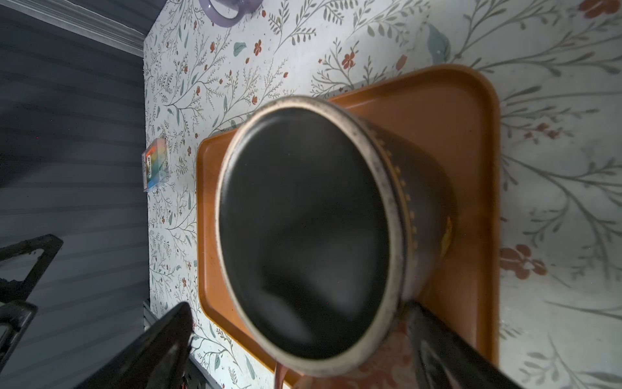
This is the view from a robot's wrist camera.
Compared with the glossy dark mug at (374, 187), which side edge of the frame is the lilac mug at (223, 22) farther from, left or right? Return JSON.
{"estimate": "right"}
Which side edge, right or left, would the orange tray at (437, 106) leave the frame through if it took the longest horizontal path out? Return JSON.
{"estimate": "left"}
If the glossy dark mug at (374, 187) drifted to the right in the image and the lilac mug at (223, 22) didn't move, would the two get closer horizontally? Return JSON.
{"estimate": "no"}
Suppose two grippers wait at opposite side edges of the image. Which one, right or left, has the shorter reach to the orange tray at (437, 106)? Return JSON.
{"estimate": "right"}
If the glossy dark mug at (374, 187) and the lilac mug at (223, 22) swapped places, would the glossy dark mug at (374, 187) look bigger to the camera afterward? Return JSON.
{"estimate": "no"}
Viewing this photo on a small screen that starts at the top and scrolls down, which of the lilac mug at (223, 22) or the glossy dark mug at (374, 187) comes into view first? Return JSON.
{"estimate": "the lilac mug"}
